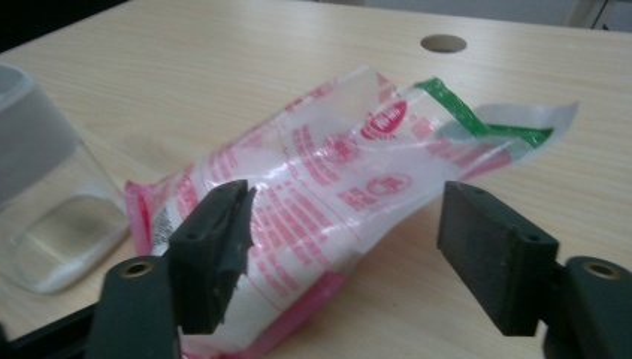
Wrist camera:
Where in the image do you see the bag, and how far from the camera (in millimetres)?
(335, 187), 155 millimeters
